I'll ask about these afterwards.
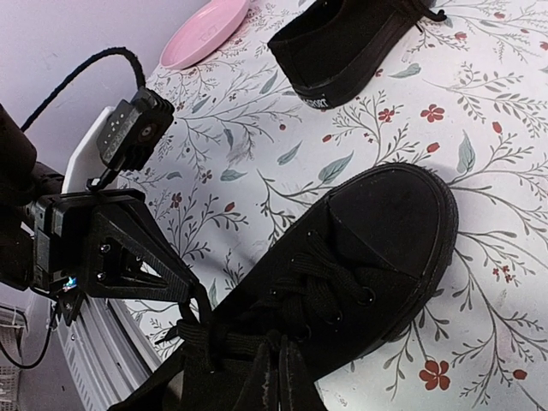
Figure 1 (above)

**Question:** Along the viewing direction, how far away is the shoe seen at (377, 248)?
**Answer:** 5.0 inches

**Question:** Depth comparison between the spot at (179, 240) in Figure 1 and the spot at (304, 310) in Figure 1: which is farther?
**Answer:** The spot at (179, 240) in Figure 1

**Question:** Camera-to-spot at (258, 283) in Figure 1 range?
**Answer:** 6.5 inches

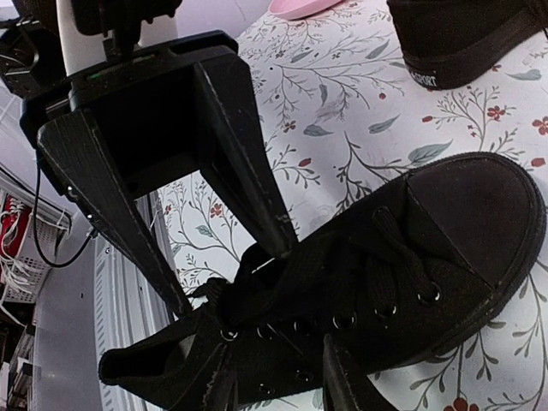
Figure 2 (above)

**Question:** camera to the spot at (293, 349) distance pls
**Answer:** 4.3 inches

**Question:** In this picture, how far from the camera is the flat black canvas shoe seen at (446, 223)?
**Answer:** 4.0 inches

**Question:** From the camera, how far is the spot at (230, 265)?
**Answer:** 8.7 inches

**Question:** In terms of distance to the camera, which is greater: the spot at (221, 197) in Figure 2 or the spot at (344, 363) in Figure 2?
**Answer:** The spot at (221, 197) in Figure 2

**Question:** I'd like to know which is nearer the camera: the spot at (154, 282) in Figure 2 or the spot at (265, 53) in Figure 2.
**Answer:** The spot at (154, 282) in Figure 2

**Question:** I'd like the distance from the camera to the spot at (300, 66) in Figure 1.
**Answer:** 7.8 inches

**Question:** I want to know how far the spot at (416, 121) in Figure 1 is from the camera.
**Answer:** 7.3 inches

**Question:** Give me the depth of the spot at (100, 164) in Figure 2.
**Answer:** 3.1 inches

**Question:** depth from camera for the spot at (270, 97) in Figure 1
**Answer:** 11.1 inches

